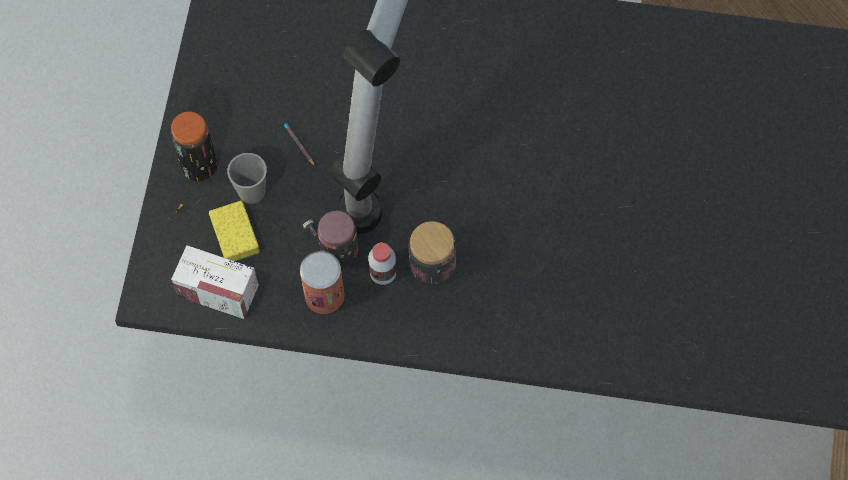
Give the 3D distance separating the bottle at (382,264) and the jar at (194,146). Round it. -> 0.4 m.
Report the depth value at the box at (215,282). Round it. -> 3.0 m.
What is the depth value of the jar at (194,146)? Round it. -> 3.0 m.
